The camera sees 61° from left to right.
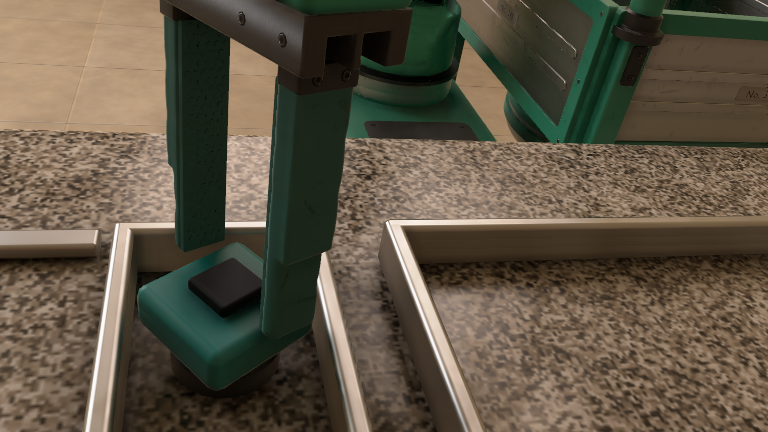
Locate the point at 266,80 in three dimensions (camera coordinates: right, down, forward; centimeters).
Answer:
(-48.2, -55.6, 268.1)

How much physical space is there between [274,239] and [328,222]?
23 mm

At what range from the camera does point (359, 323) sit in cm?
37.8

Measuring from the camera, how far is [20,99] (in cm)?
225.4

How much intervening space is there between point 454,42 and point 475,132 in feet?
0.441

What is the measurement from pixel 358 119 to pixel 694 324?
526mm

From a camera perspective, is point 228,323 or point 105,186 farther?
point 105,186

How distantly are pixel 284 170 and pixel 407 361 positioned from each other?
15.8 cm

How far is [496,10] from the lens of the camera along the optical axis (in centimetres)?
90.8

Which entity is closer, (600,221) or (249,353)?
(249,353)

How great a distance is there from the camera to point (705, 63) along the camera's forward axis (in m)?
0.714

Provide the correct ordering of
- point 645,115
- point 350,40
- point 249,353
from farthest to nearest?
1. point 645,115
2. point 249,353
3. point 350,40

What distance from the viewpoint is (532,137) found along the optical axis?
94.6cm

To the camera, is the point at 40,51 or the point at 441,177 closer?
the point at 441,177

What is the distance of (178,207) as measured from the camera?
1.073 ft

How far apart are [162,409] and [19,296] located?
0.112 m

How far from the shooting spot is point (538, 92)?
2.623ft

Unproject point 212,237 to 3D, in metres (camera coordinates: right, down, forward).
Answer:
(-0.091, 0.011, 0.346)

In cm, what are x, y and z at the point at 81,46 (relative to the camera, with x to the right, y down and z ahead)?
(-123.3, -69.1, 266.4)

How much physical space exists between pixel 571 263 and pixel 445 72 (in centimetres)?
51.8

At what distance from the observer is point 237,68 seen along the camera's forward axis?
8.956 feet

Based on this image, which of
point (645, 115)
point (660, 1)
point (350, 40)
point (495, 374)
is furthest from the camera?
point (645, 115)

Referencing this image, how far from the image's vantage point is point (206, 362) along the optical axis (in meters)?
0.288
